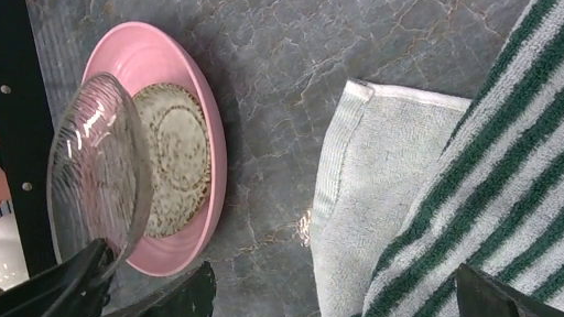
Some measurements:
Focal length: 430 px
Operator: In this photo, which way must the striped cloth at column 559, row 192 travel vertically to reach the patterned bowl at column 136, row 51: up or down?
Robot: up
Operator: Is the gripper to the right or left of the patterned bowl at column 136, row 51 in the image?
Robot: right
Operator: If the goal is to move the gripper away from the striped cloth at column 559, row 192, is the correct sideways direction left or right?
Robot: left
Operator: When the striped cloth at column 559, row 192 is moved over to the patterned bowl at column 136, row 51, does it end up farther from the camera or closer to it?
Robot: farther
